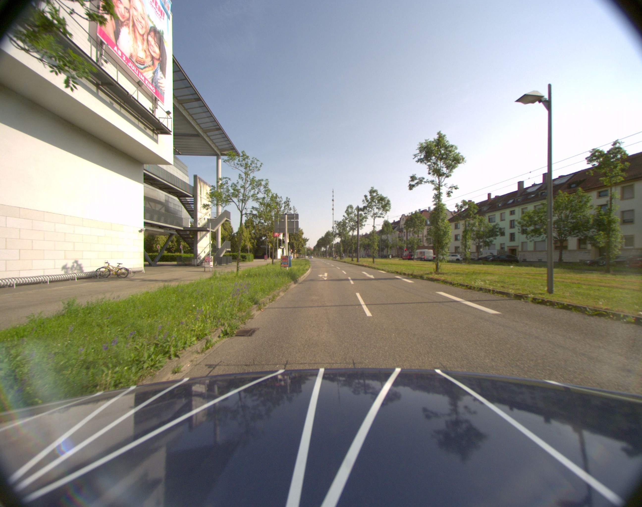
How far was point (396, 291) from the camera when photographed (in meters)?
9.59

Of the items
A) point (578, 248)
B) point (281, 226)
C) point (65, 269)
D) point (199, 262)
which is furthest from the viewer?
point (578, 248)

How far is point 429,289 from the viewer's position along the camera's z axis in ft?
32.3

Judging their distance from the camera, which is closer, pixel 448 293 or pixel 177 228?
pixel 448 293

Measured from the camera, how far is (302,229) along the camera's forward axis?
7114 centimetres

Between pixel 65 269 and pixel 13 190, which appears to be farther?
pixel 65 269

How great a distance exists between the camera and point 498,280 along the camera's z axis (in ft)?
36.0

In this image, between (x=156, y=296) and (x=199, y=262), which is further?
(x=199, y=262)

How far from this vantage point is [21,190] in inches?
393

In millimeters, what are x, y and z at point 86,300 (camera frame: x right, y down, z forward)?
(-8098, 1518, 7737)

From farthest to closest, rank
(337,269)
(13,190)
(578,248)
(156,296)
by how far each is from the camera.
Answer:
(578,248)
(337,269)
(13,190)
(156,296)

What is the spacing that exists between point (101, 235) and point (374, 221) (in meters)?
23.4

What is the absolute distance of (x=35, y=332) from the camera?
4228 mm

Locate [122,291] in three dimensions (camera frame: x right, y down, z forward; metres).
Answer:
(-8.51, 1.52, 9.62)

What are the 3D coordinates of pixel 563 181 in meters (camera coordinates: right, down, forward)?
(40.22, -12.42, 37.66)

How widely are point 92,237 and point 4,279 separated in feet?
14.4

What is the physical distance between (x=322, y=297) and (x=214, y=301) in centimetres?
376

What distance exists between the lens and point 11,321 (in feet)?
17.5

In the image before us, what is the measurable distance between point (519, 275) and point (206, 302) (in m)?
16.6

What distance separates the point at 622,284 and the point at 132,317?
17652 millimetres

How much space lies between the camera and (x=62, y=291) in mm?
9277

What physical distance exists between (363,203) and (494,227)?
28983mm

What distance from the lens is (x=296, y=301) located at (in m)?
8.11
